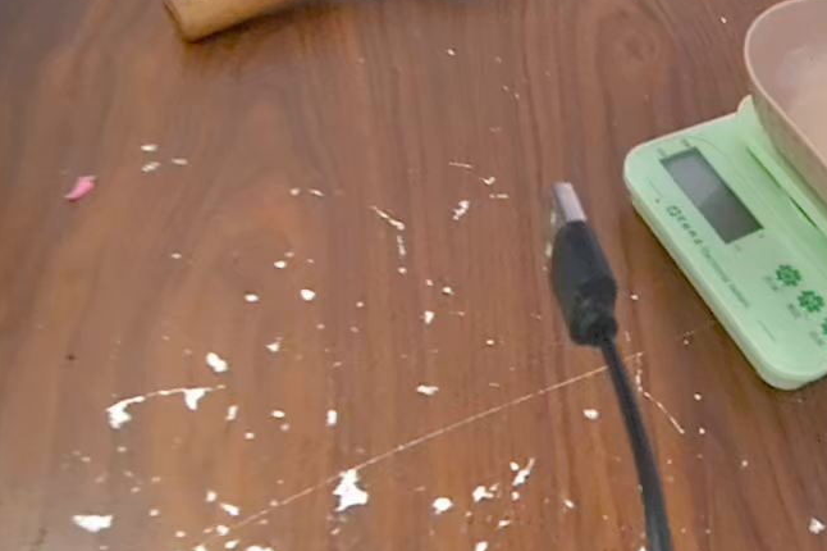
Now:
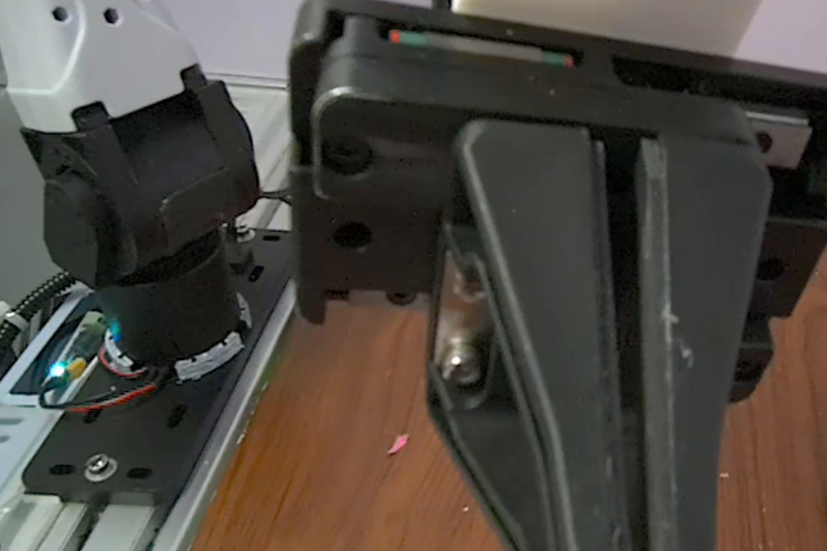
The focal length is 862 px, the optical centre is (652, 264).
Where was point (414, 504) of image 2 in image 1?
[112, 254]
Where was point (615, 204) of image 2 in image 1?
moved
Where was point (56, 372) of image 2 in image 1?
out of view
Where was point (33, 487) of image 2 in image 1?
out of view
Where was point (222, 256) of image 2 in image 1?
out of view
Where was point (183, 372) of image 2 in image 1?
out of view
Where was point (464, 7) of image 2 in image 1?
out of view
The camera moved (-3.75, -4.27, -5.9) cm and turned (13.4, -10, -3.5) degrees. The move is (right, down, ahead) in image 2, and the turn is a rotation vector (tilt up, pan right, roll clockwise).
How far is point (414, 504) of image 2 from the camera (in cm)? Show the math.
Match in image 1: (112, 254)
Lens distortion: small, but non-square pixels can throw off triangulation
Estimated depth ~ 42.9 cm
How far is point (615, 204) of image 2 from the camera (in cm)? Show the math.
Match in image 1: it moved, so can't triangulate
Estimated depth ~ 14.3 cm
